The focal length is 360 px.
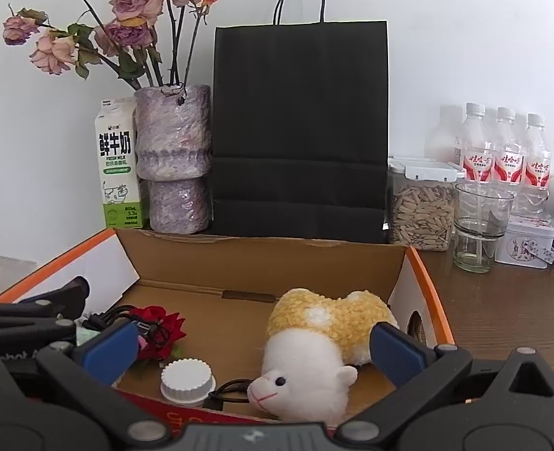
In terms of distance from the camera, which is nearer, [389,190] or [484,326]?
[484,326]

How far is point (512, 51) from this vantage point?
0.479m

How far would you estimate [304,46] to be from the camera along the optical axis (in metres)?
0.467

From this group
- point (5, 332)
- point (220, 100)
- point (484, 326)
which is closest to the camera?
point (5, 332)

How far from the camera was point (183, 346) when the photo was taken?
0.998 feet

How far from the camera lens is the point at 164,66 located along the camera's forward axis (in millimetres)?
505

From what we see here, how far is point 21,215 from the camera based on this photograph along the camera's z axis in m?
0.783

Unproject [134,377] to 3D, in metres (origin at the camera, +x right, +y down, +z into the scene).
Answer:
(-0.114, 0.124, 0.261)

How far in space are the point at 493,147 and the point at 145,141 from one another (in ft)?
1.813

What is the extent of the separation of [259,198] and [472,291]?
0.322 m

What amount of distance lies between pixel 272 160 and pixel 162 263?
220 mm

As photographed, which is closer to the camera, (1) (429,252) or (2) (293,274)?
(2) (293,274)

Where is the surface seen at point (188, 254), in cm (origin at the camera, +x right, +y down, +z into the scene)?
(-9.6, 3.2, 38.5)

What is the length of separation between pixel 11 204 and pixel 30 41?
431 millimetres

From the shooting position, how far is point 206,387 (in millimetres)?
238

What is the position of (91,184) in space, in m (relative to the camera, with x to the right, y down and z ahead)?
(-0.400, -0.092, 0.710)

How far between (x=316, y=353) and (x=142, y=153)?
43.7cm

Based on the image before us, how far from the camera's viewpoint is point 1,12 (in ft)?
2.024

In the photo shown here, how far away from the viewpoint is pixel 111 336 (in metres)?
0.105

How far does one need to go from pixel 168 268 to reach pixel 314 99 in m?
0.295

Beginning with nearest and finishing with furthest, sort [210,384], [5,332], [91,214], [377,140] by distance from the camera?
[5,332] → [210,384] → [377,140] → [91,214]

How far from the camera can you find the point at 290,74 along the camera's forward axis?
481mm

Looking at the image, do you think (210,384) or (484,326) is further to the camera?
(484,326)
